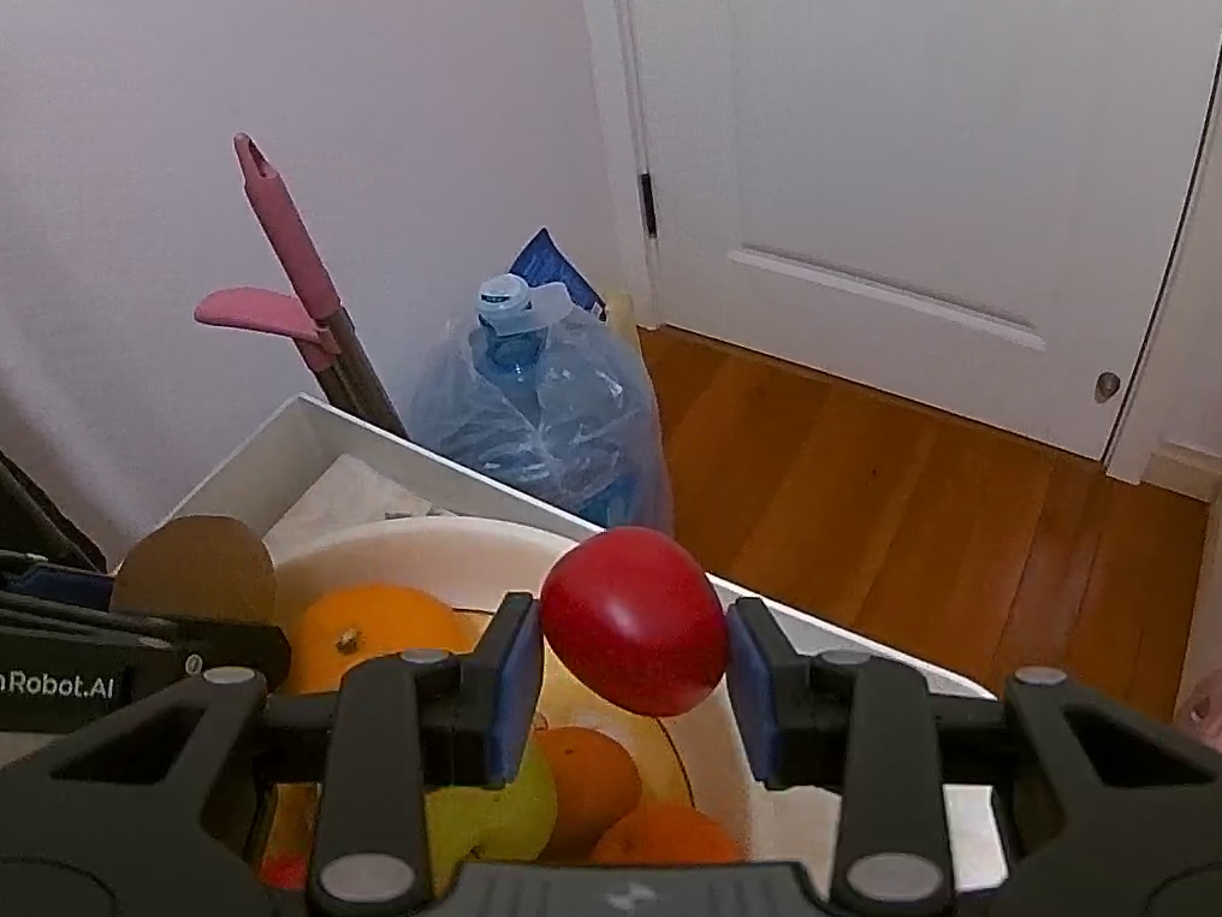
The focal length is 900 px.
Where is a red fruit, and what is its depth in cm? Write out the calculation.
Pixel: (632, 619)
Endpoints: (570, 553), (709, 692)
Size in pixels = √((709 − 570)² + (692 − 553)²) = 197 px
True size ≈ 3.1 cm
Distance from the camera = focal length × true size ÷ size in pixels = 900 × 3.1 ÷ 197 = 14.2 cm
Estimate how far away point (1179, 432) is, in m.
1.115
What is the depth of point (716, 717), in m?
0.230
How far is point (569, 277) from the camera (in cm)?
131.1
